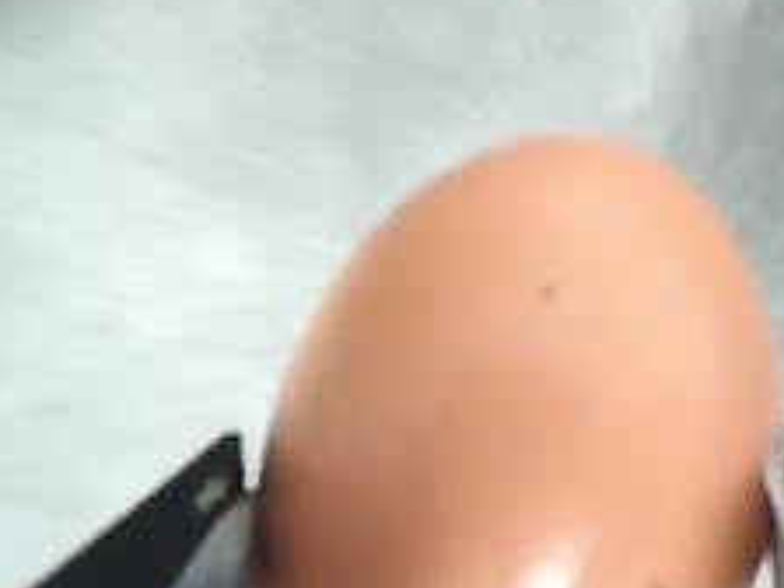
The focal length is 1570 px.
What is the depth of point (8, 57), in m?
0.209
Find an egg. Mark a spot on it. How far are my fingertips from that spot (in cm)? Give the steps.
Where the fingertips would meet: at (516, 474), depth: about 13.4 cm
Egg: at (526, 421), depth: about 11.2 cm
Ahead = object depth - fingertip depth = 11.2 - 13.4 = -2.2 cm
Right of the fingertips: about 0.1 cm
Down from the fingertips: about -0.8 cm
Total distance = sqrt(ahead^2 + right^2 + down^2) = sqrt((-2.2)^2 + 0.1^2 + (-0.8)^2) = 2.3 cm
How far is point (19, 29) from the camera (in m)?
0.208
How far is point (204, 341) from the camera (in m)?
0.210
